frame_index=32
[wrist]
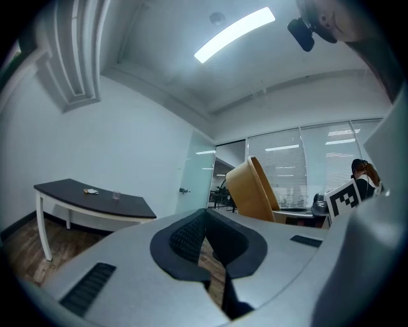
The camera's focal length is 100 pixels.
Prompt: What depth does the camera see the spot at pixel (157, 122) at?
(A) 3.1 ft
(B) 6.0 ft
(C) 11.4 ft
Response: (B) 6.0 ft

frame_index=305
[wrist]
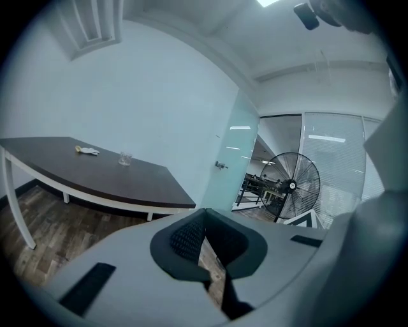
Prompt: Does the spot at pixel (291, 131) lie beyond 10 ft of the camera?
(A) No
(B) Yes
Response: (A) No

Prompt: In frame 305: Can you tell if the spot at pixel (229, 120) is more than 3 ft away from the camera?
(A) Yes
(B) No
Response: (A) Yes

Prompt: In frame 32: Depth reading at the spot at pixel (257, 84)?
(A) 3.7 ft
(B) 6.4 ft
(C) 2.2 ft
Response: (B) 6.4 ft

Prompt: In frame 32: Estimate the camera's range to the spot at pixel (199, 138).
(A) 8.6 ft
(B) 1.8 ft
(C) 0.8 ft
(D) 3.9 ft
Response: (A) 8.6 ft

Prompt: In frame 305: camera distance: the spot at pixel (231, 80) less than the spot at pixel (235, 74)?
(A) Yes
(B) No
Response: (A) Yes

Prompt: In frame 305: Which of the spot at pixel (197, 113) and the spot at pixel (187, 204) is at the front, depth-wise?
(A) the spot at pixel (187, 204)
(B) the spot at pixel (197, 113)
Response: (A) the spot at pixel (187, 204)

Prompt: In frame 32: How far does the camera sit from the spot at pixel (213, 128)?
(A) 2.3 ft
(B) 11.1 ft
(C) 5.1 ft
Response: (B) 11.1 ft

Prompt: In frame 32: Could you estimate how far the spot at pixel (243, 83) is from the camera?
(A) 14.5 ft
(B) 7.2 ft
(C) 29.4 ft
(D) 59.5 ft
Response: (B) 7.2 ft

